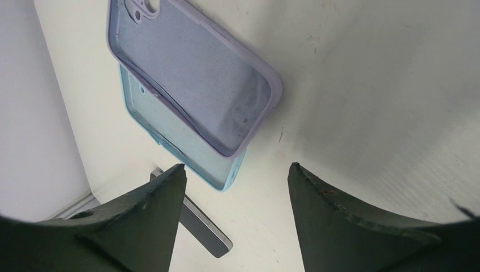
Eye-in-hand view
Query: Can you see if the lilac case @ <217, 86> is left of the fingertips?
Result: yes
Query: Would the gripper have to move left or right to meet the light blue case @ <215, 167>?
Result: For the light blue case @ <215, 167>, it's left.
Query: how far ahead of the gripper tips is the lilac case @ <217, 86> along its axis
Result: Roughly 5.9 centimetres.
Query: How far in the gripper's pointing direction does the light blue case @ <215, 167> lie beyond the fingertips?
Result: Looks like 4.2 centimetres.
